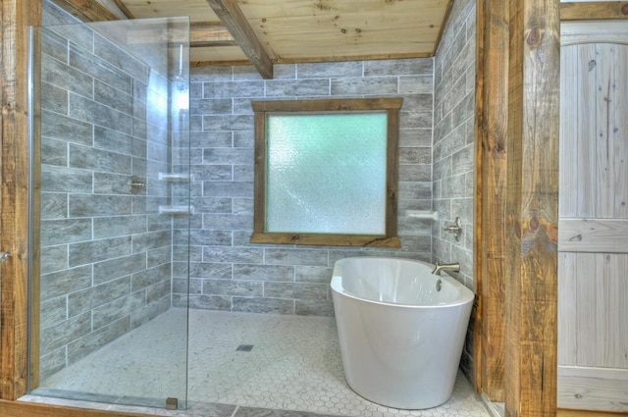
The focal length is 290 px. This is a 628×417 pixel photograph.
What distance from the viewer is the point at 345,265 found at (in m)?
2.27

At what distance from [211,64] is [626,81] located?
116 inches

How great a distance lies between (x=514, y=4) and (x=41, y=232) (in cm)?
238

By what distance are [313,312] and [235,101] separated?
2.08 m

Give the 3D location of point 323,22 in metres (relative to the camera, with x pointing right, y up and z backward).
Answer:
(0.07, 1.39, -2.18)

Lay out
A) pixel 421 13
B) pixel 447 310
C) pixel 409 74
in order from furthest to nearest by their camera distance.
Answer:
1. pixel 409 74
2. pixel 421 13
3. pixel 447 310

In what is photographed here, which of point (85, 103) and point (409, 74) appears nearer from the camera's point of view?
point (85, 103)

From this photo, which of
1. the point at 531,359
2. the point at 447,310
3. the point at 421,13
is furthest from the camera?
the point at 421,13

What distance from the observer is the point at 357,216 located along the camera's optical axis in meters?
2.65

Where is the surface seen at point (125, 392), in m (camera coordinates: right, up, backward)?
(-0.96, -0.93, -1.49)

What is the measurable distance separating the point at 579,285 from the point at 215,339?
2.24 metres

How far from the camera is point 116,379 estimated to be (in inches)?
62.6

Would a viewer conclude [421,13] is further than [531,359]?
Yes

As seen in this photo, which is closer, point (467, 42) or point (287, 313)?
point (467, 42)

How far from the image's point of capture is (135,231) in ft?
6.55

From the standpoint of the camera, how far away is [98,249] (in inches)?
74.5

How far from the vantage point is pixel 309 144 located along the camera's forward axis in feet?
8.82

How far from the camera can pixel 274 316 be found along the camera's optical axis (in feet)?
8.69

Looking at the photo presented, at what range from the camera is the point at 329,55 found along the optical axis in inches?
104

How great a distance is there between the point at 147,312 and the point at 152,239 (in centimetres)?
51

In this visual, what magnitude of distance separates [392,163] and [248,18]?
159cm

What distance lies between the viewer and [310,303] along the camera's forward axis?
105 inches

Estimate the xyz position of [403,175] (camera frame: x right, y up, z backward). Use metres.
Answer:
(0.79, 0.29, -2.60)
